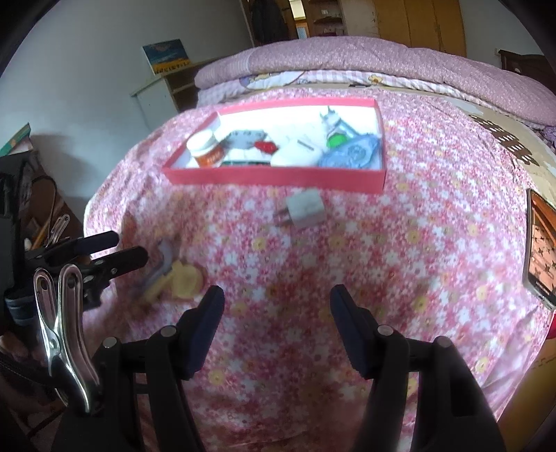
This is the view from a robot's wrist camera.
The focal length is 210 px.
need distance the flowered bedspread at (399, 250) to the spot at (343, 312)
Measure in centimetres. -> 9.5 centimetres
So how far away from us is the small white plug adapter at (305, 210) in this picture (centimetres)? -> 17.0 centimetres
Distance of the flowered bedspread at (399, 250) from the lens (centimetres)? -> 15.3 centimetres
the spot at (316, 66) vs the pink tray at (278, 177), which is further away -> the spot at (316, 66)
How much distance lies between the pink tray at (278, 177) and the small white plug adapter at (305, 210), point to point (centimetres)? -> 6.0 centimetres
Estimate the distance that separates the spot at (385, 278) and the spot at (316, 66). Measure in centimetres. -> 77.9 centimetres
